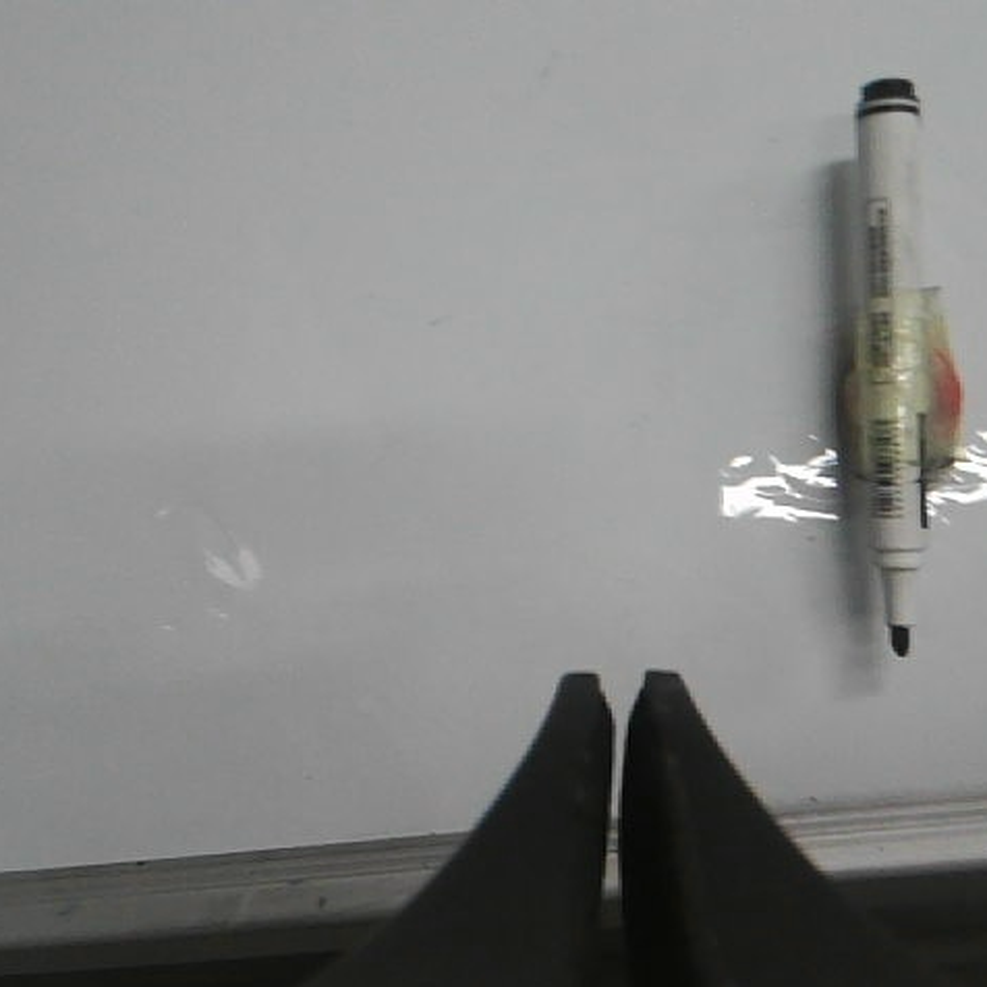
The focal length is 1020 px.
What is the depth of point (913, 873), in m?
0.261
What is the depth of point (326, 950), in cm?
24.7
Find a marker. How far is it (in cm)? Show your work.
Position in the image: (905, 395)
Edge pixels: (868, 85), (923, 552)
Size in the image = sqrt((923 - 868)**2 + (552 - 85)**2) = 470 px
Actual size ~ 11.2 cm
Distance from the camera = focal length * actual size / size in the image = 1020 * 11.2 / 470 = 24.3 cm
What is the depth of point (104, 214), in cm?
26.4
